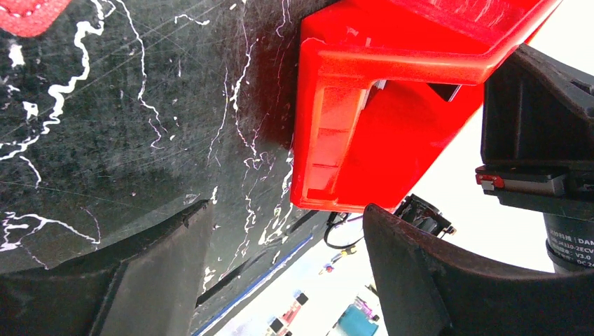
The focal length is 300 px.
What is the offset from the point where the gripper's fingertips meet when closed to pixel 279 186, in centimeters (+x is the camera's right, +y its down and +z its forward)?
(-0.7, -0.5, 9.5)

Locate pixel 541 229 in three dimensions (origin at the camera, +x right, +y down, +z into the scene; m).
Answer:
(0.532, 0.126, 0.635)

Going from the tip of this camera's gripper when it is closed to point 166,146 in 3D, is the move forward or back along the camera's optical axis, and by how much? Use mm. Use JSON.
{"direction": "back", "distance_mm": 26}

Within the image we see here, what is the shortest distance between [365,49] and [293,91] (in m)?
0.065

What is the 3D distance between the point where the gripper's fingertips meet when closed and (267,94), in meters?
0.057

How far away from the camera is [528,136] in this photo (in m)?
0.180

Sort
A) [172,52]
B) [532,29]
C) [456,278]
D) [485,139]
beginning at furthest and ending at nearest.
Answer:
1. [485,139]
2. [532,29]
3. [172,52]
4. [456,278]

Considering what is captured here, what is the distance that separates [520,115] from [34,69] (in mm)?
227

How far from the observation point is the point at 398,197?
20.4cm

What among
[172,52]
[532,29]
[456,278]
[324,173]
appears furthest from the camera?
[324,173]

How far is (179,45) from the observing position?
100 millimetres

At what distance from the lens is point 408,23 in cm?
12.5

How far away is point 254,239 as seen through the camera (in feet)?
0.912

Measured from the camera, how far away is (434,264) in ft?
0.250

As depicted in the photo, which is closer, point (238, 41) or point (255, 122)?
point (238, 41)

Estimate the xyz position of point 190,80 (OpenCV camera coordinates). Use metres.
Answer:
(-0.038, -0.033, 0.112)

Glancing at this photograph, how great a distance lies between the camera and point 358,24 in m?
0.127

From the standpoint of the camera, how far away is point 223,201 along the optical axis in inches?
7.47

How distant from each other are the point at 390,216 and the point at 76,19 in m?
0.117

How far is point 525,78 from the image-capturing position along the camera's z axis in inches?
6.84

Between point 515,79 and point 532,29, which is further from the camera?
point 515,79

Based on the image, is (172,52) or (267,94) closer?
(172,52)

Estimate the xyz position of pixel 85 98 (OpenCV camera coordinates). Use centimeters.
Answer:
(-6.0, -2.1, 8.7)

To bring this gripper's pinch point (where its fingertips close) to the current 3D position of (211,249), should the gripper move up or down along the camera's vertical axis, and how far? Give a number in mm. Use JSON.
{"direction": "down", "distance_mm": 40}

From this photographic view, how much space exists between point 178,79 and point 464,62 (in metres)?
0.102

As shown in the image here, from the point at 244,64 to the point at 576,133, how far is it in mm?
175

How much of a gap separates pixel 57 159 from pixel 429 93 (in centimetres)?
23.6
